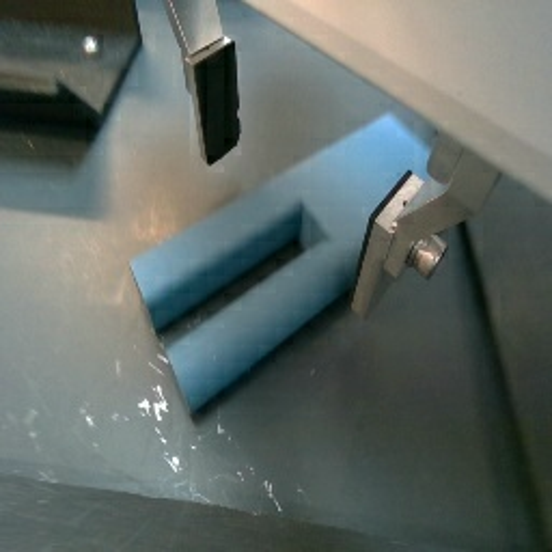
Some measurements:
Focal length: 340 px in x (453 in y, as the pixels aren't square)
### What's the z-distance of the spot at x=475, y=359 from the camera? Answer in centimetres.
~14.3 centimetres

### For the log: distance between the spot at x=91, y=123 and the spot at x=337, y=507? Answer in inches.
~7.7 inches

